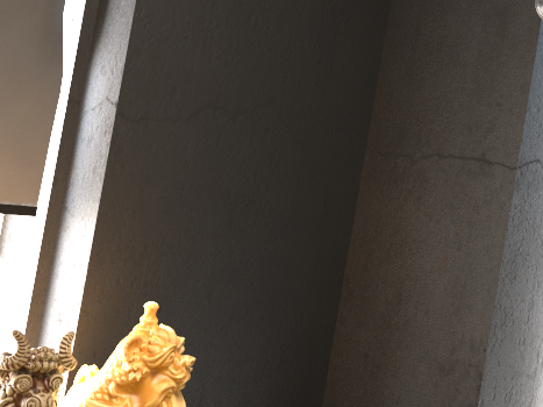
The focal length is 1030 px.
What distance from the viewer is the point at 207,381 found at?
3558 mm

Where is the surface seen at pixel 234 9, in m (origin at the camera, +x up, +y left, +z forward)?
(0.64, 0.12, 3.35)

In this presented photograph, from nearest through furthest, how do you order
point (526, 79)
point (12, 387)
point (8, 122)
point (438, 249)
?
point (12, 387), point (8, 122), point (526, 79), point (438, 249)

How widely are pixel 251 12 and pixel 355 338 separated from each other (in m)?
1.27

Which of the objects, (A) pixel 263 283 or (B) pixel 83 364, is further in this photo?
(A) pixel 263 283

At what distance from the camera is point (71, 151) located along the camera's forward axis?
3.30m

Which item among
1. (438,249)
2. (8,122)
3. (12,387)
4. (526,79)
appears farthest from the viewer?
(438,249)

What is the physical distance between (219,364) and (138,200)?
685 millimetres

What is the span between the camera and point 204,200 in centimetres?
341

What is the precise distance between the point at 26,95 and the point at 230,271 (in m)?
0.92

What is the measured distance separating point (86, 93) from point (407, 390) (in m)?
1.49

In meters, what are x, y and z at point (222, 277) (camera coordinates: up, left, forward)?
(-0.24, 0.16, 3.52)

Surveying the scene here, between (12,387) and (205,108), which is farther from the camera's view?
(205,108)

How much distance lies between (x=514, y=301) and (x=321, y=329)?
76 centimetres

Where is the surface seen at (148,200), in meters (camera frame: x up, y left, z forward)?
(0.01, 0.39, 3.27)

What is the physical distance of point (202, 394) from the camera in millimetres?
3554

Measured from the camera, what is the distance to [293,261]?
3719 mm

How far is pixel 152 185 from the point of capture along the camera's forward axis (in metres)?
3.27

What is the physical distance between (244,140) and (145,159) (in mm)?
396

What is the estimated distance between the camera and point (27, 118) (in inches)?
125

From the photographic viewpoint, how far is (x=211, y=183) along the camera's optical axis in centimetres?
342

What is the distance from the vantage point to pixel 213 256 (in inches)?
137
